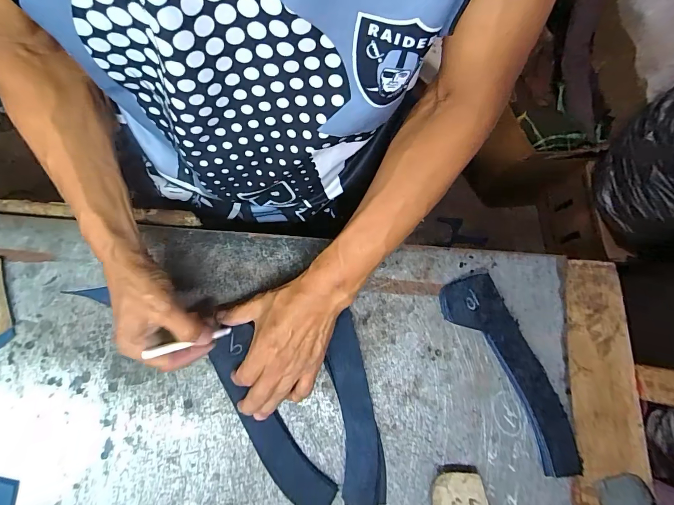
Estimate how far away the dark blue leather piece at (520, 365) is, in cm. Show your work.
Edge pixels: (456, 278), (573, 476)
Actual size ≈ 26.6 cm
Size in the image = √((573 − 456)² + (476 − 278)²) = 230 px
Focal length ≈ 360 px
Distance = focal length × actual size / size in the image = 360 × 26.6 / 230 = 41.6 cm
